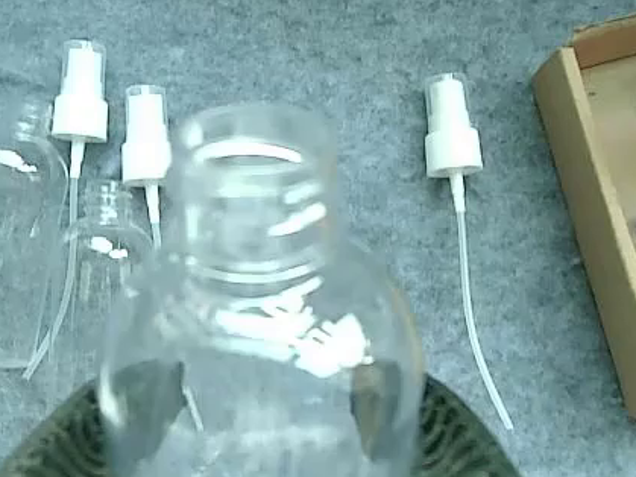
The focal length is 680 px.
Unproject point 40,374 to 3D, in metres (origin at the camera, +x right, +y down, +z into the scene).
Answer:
(-0.121, 0.059, 0.292)

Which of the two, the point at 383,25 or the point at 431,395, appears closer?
the point at 431,395

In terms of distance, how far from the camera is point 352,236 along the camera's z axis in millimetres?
298

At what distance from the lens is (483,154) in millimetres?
302

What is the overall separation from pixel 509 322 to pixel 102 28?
22.1 cm

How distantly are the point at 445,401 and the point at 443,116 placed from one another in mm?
196

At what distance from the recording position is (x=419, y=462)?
0.099 m

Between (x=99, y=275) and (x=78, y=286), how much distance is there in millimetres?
10

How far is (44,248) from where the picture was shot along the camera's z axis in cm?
29.8

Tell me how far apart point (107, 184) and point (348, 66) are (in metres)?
0.117

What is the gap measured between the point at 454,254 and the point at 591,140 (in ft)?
0.234

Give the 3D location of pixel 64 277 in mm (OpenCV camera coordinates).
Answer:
(-112, 17, 296)

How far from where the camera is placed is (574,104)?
0.861 feet

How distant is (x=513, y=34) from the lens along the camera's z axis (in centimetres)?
30.6

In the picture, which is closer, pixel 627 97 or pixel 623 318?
pixel 623 318

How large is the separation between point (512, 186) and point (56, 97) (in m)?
0.198

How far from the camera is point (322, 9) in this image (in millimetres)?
307

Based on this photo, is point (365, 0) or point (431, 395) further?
point (365, 0)

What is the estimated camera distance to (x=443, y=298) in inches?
11.68

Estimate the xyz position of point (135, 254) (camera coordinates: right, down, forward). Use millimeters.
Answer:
(-77, 7, 288)

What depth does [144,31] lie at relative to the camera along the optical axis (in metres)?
0.306

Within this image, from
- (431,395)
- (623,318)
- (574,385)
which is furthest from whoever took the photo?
(574,385)

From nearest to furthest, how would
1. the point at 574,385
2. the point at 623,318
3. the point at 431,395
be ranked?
the point at 431,395 → the point at 623,318 → the point at 574,385
